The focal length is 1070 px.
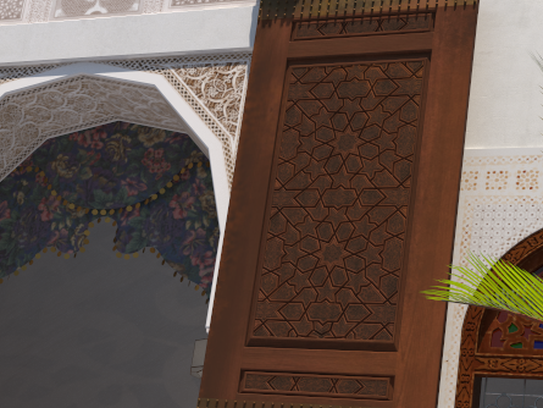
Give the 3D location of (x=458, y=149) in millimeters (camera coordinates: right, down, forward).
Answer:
(445, -123, 2649)

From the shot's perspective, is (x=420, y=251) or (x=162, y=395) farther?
(x=162, y=395)

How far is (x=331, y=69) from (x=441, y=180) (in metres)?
0.45

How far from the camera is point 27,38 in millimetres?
3279

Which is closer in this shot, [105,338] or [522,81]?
[522,81]

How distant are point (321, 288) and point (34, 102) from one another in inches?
46.7

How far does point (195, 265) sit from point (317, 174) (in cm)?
57

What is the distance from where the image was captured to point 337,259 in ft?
8.58

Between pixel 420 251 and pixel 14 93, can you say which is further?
pixel 14 93

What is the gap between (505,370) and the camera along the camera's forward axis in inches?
96.2

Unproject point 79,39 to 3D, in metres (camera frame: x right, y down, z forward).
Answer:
(-0.55, -0.46, 3.22)

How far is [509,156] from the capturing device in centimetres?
267

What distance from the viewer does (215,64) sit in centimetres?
305

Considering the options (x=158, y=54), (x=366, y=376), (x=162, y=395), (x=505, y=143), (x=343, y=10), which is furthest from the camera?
(x=162, y=395)

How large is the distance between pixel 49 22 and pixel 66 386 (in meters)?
2.59

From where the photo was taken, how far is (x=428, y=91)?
2.75 meters

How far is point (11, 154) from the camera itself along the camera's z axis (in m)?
3.40

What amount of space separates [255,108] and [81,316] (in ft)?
9.70

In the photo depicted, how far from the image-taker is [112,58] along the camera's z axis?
10.4 feet

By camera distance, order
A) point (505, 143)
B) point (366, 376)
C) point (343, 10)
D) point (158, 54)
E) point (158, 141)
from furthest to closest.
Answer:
point (158, 141) > point (158, 54) > point (343, 10) > point (505, 143) > point (366, 376)

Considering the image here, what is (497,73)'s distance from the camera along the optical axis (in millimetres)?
2793

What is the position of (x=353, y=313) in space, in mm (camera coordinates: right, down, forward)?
(194, 257, 2542)

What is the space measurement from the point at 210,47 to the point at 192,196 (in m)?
0.44
